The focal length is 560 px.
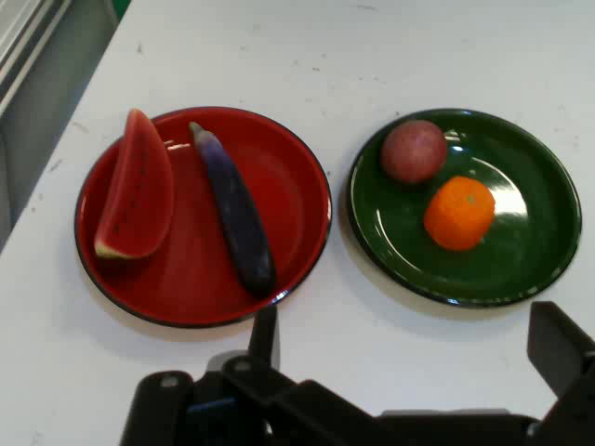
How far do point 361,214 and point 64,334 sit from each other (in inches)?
11.54

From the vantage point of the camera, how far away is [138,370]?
19.50 inches

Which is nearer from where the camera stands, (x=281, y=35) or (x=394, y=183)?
(x=394, y=183)

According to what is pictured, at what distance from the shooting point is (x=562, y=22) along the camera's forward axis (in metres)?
0.704

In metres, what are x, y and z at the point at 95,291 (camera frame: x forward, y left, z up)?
(0.533, 0.191, -0.065)

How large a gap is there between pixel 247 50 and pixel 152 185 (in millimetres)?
242

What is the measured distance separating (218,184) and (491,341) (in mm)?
288

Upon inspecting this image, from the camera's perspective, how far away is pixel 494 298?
499 millimetres

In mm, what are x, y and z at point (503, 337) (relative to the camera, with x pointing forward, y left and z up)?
(506, -183, -103)

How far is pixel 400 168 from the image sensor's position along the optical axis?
54.5 centimetres

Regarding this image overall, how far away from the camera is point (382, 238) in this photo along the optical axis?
1.764 feet

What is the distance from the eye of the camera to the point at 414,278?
511 millimetres

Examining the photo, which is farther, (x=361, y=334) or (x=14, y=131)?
(x=14, y=131)

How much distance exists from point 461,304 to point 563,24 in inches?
16.60

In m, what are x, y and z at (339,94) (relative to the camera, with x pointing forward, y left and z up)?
(0.649, -0.048, 0.148)

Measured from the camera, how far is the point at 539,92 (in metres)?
0.647

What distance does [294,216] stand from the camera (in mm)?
559

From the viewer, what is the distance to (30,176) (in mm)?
832

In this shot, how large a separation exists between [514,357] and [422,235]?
13.5 cm

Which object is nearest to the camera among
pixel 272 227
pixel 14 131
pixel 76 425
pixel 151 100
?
pixel 76 425

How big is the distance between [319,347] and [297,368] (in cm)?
2.8

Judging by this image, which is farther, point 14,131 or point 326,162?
point 14,131

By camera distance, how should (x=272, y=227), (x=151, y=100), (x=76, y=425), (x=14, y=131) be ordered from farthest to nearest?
(x=14, y=131)
(x=151, y=100)
(x=272, y=227)
(x=76, y=425)
